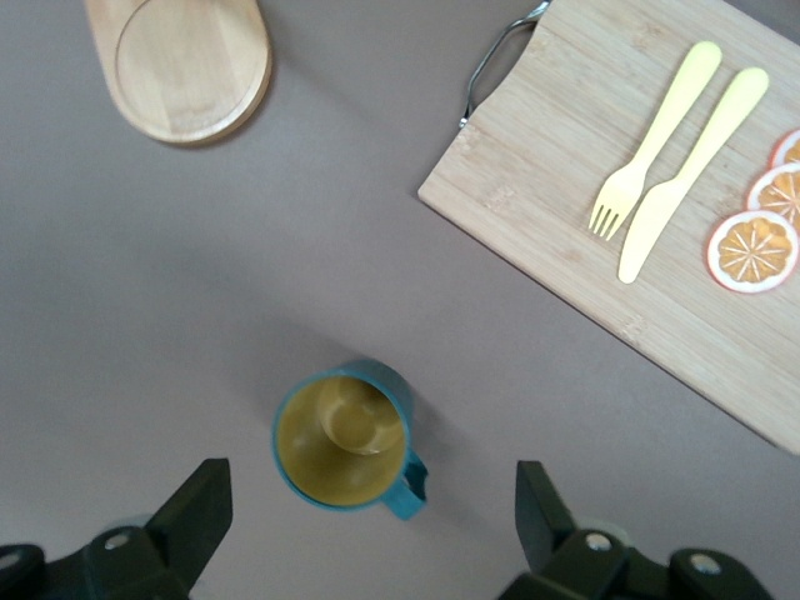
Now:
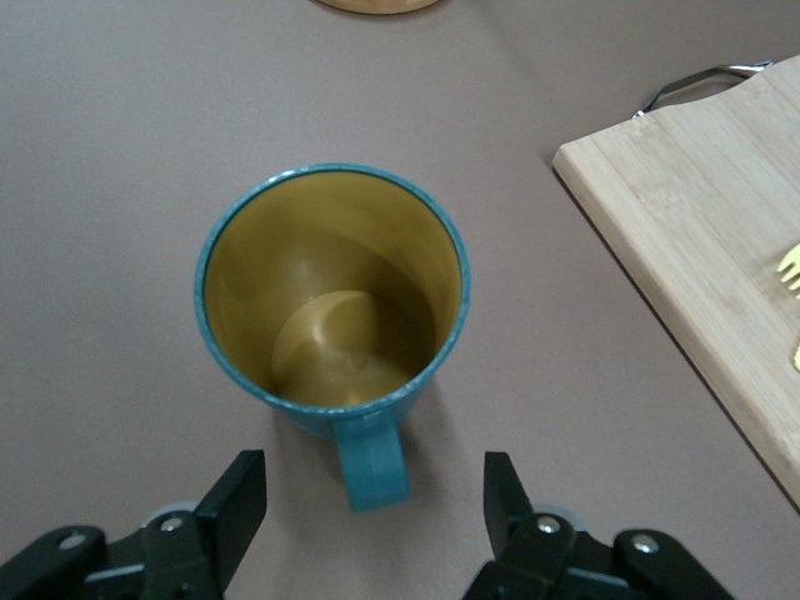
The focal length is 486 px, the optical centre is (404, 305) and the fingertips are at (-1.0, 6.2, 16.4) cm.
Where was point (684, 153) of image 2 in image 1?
[504, 146]
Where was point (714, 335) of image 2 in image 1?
[566, 285]
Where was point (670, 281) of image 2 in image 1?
[527, 261]
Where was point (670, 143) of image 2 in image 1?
[492, 142]
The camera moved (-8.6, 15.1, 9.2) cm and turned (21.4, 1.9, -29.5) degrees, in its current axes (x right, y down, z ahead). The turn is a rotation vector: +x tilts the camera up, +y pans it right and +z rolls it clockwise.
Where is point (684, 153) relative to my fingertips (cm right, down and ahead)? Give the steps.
Same point in image 1: (504, 146)
Lens distortion: small
Without the rotation = (504, 146) rotated by (-21.4, -1.9, 29.5) degrees = (503, 388)
Parallax in y = 388 - 153 = 235 px
Pixels from centre = 388 - 305 = 83 px
Depth = (focal length * move down - pixels from centre * move ahead) / parallax = (486 * 15.1 - 83 * 9.2) / 235 = (7338.6 - 763.6) / 235 = 6575 / 235 = 28.0 cm
Right of the camera ~ 16.3 cm
Down from the camera ~ -8.9 cm
From the fingertips = (right, down, depth) - fingertips = (16.3, -8.9, 28.0) - (-1.0, 6.2, 16.4) = (17.3, -15.1, 11.6) cm
Is that point where the fingertips would close? no
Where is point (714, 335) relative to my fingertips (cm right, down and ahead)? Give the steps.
Same point in image 1: (566, 285)
Lens distortion: small
Without the rotation = (566, 285) rotated by (-21.4, -1.9, 29.5) degrees = (502, 551)
Parallax in y = 551 - 335 = 216 px
Pixels from centre = 551 - 305 = 246 px
Depth = (focal length * move down - pixels from centre * move ahead) / parallax = (486 * 15.1 - 246 * 9.2) / 216 = (7338.6 - 2263.2) / 216 = 5075.4 / 216 = 23.5 cm
Right of the camera ~ 15.2 cm
Down from the camera ~ 1.5 cm
From the fingertips = (right, down, depth) - fingertips = (15.2, 1.5, 23.5) - (-1.0, 6.2, 16.4) = (16.2, -4.7, 7.1) cm
Is that point where the fingertips would close? no
